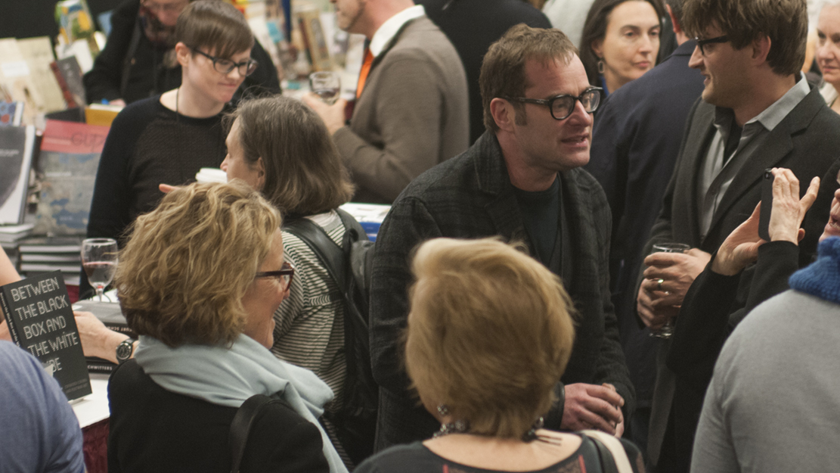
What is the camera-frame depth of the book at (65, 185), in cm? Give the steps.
Edge pixels: (77, 122), (56, 235)
Actual span across the view ~ 38.9 cm
Span in pixels = sqrt((77 - 56)**2 + (235 - 122)**2) = 115 px
Focal length ~ 2210 px
Distance from the camera = focal length * actual span / span in pixels = 2210 * 38.9 / 115 = 747.6 cm
